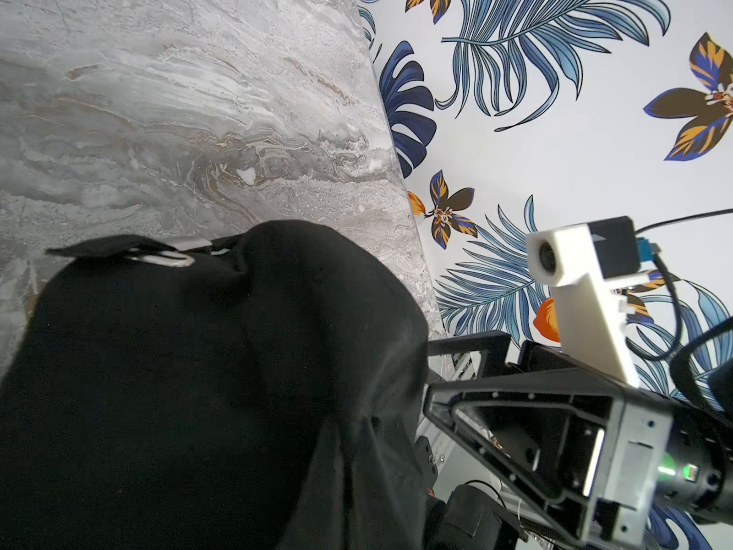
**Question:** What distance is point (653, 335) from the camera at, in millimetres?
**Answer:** 459

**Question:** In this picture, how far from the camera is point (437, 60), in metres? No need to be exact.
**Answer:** 0.52

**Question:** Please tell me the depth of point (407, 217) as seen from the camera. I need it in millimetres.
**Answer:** 533

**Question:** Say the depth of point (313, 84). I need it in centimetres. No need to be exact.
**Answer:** 40

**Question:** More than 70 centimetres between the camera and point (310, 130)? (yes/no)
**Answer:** no

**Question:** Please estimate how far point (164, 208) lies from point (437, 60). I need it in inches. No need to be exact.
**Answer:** 19

